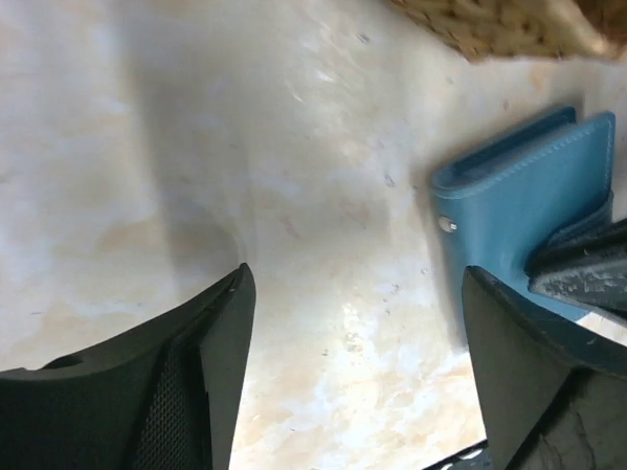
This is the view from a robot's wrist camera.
**Question:** How far the fingers are from the teal-blue folded leather card holder at (x=524, y=198)?
[A] 7.2 cm
[B] 29.9 cm
[C] 14.7 cm
**Answer:** [A]

**Question:** how far from the brown woven tray at (x=514, y=8) are the gripper tips right now
[A] 5.7 cm
[B] 9.0 cm
**Answer:** [B]

